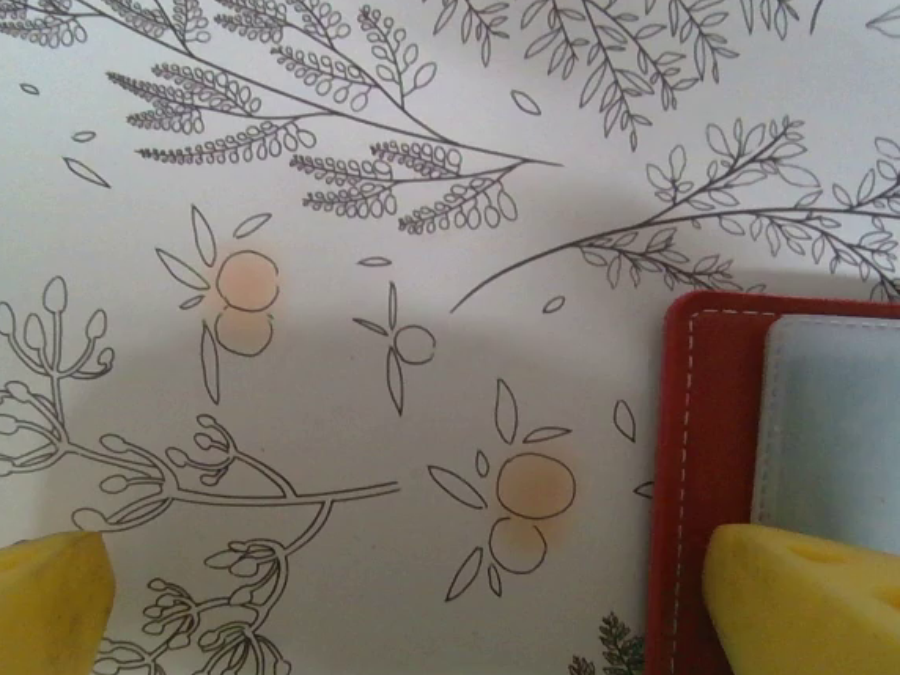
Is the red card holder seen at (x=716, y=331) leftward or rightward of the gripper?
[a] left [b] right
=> [b] right
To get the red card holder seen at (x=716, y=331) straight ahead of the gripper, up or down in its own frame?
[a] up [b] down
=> [a] up
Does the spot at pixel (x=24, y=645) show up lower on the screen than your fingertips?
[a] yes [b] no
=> [a] yes
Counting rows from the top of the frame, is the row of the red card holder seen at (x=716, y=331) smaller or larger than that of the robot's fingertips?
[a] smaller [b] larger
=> [a] smaller
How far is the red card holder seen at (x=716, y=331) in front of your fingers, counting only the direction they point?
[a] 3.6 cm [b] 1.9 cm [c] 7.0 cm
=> [b] 1.9 cm
